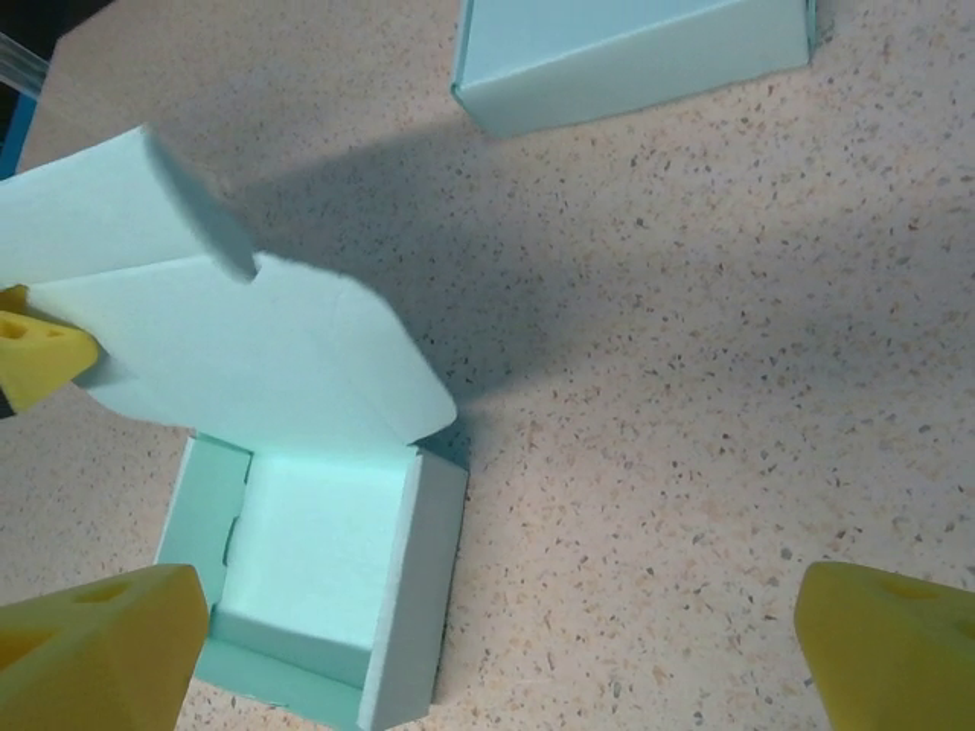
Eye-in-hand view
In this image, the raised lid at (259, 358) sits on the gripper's left.
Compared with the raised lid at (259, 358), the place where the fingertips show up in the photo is lower.
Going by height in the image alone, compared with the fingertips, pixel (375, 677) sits lower.
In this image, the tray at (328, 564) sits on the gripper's left.
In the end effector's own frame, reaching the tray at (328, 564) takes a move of 8.1 cm left, 14.0 cm down and 14.9 cm forward.
